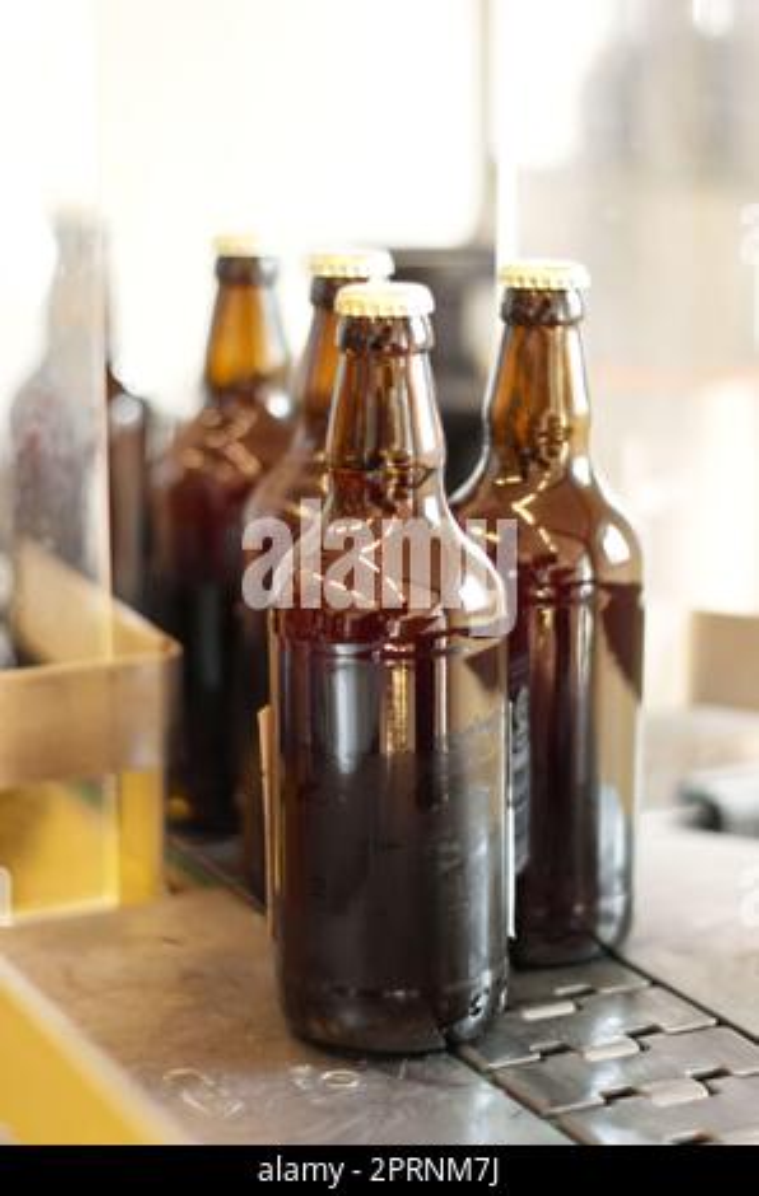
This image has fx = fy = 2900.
Query: I'm wondering how far the gold bottle cap at column 385, row 301 is from the metal plate at column 581, row 1026. Answer in centimetres.
Result: 23.0 cm.
Query: The spot at column 42, row 777 — depth, in centimetres?
Result: 98.6 cm.
Query: The amber beer bottle at column 385, row 726 to the spot at column 42, row 777, how far, in centimetres?
Result: 18.3 cm.
Query: Identify whichever of the gold bottle cap at column 385, row 301 and the spot at column 737, row 935 lies farther from the camera.
Result: The spot at column 737, row 935.
Query: From the spot at column 737, row 935, how far is the spot at column 362, row 482, in centimetres?
Result: 22.2 cm.
Query: Please tell me the depth of the metal plate at column 581, row 1026 as seen from the camera. Answer in centimetres.
Result: 88.7 cm.
Query: So is the amber beer bottle at column 385, row 726 further from the camera than 36 cm, would you say?
Result: Yes.
